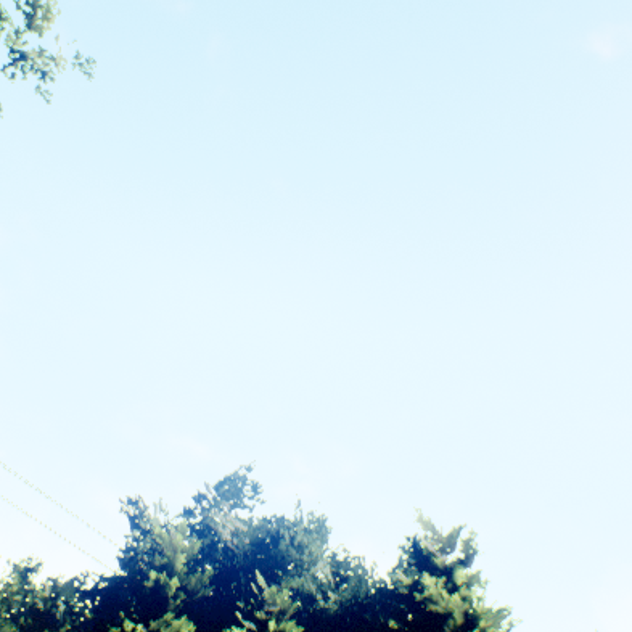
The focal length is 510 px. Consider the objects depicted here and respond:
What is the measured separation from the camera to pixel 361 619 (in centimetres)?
1665

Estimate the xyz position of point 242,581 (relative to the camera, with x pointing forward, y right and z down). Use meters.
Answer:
(16.83, -2.65, 8.71)

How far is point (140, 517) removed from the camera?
2057cm

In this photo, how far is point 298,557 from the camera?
18460 millimetres

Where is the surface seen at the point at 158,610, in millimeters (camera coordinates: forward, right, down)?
(14785, -4831, 8719)

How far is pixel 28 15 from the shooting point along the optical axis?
1373 cm

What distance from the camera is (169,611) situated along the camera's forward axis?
45.7 feet

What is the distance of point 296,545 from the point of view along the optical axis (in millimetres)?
18903

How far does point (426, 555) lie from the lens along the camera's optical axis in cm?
1264

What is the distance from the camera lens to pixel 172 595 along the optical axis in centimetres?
1486

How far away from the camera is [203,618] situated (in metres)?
17.1
